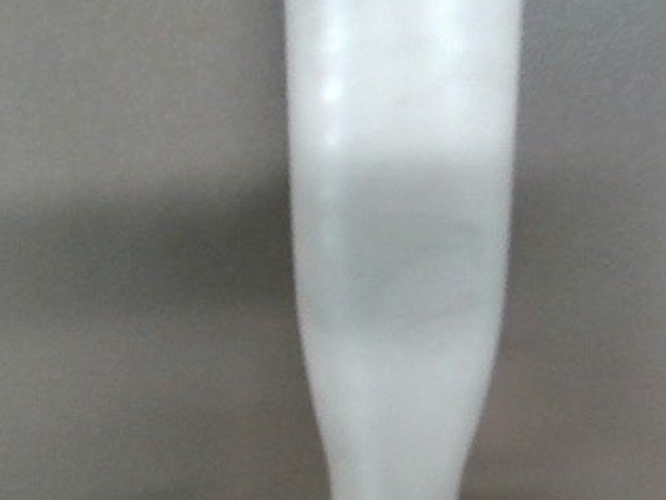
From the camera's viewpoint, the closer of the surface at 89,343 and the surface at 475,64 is the surface at 475,64.
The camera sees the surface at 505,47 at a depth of 14.3 cm.
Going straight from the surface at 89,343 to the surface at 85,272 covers 1.8 cm.
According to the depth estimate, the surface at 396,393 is 14.8 cm from the camera.
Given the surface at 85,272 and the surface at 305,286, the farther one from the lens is the surface at 85,272.
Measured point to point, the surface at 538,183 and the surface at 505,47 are 4.8 cm apart.
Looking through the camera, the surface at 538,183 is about 18.4 cm away.
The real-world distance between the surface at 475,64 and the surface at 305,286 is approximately 5.0 cm.
